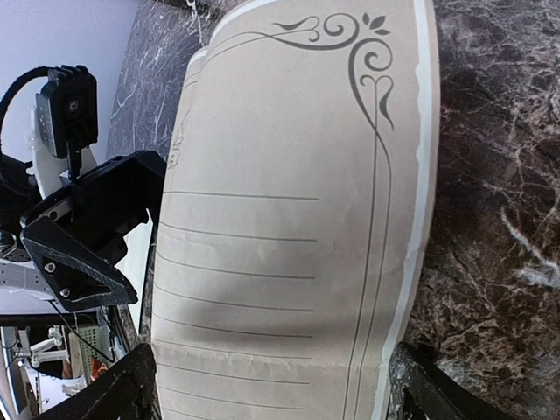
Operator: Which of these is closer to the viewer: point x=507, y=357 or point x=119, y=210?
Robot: point x=507, y=357
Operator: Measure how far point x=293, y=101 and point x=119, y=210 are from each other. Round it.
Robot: 17 centimetres
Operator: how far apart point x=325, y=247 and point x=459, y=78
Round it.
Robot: 8 centimetres
